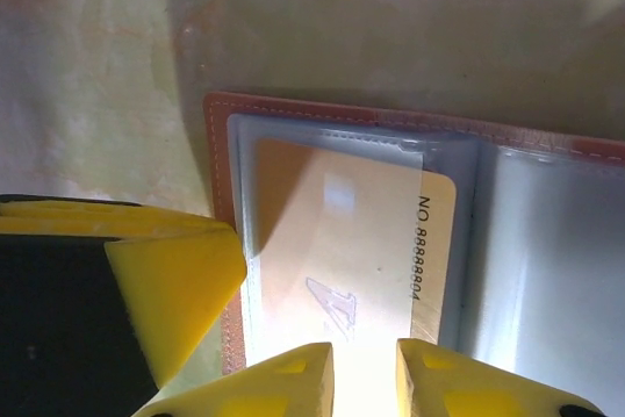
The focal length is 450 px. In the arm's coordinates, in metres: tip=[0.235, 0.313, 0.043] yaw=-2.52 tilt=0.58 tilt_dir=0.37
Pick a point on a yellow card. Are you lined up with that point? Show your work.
Yellow card: pixel (353, 243)
Going straight down, the gripper lands at: (400, 324)
Offset right in the picture ≈ -0.012 m
Offset up in the picture ≈ 0.018 m
Picture right, in the arm's axes = (cos(yaw), sin(yaw)) = (cos(-2.52), sin(-2.52)) = (-0.813, -0.582)
Picture up, in the arm's axes = (-sin(yaw), cos(yaw)) = (0.582, -0.813)
Move = offset right × picture right + offset up × picture up = -0.012 × (-0.813, -0.582) + 0.018 × (0.582, -0.813) = (0.020, -0.008) m
Target = tip + move = (0.235, 0.313) + (0.020, -0.008) = (0.255, 0.305) m
Length of the move = √(0.020² + (-0.008)²) = 0.022 m
Lined up (within 0.02 m)? 0.022 ≥ 0.02, so no
